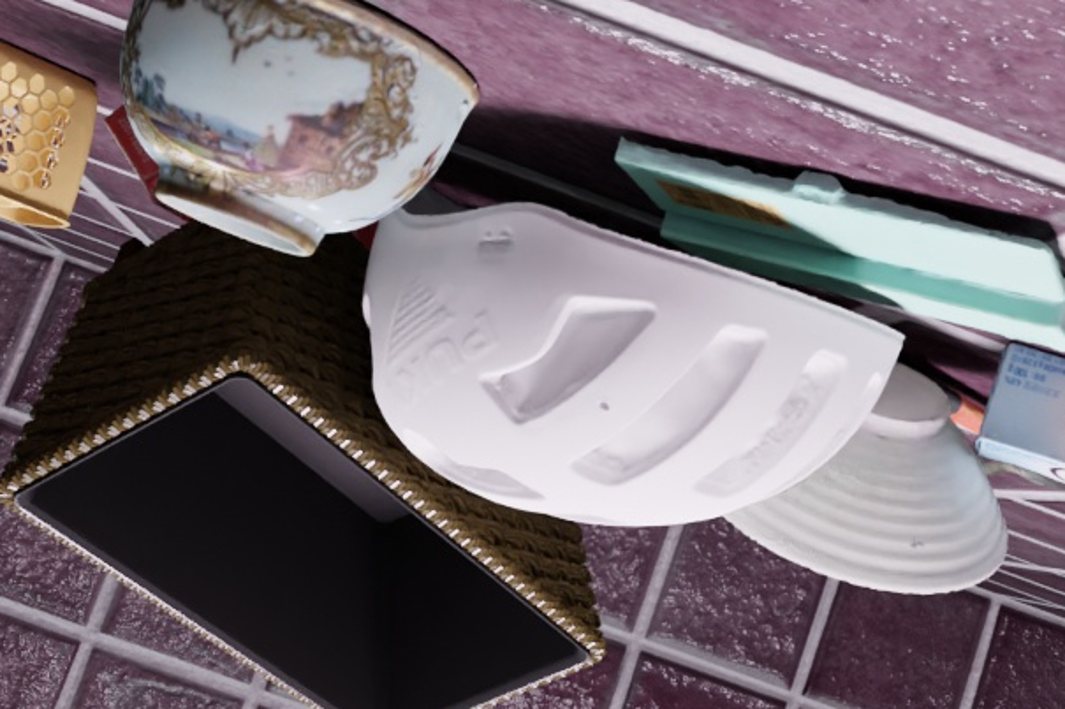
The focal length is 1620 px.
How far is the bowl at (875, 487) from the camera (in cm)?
86.9
